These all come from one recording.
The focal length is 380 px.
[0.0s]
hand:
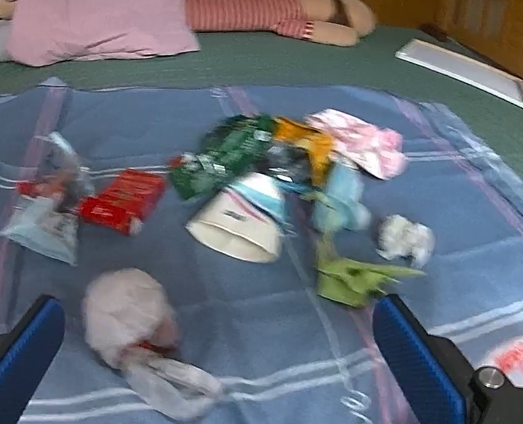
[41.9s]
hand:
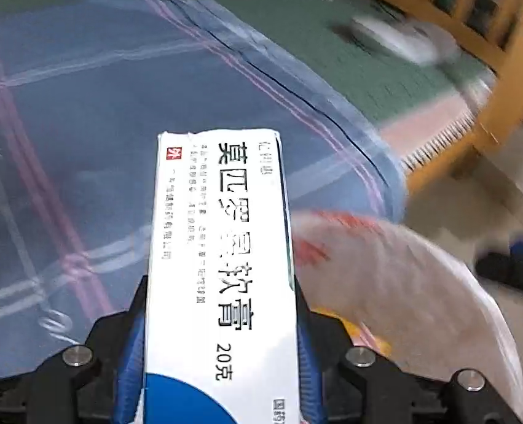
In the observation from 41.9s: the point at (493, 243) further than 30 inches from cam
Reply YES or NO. YES
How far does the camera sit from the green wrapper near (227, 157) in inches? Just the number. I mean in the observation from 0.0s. 16.5
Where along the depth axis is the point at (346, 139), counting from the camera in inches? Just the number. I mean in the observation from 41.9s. 18.7
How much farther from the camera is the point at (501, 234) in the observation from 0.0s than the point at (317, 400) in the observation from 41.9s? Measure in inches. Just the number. 15.2
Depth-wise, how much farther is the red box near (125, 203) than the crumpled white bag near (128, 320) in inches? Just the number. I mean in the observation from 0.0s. 5.7
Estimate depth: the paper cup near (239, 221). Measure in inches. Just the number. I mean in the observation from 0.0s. 14.7
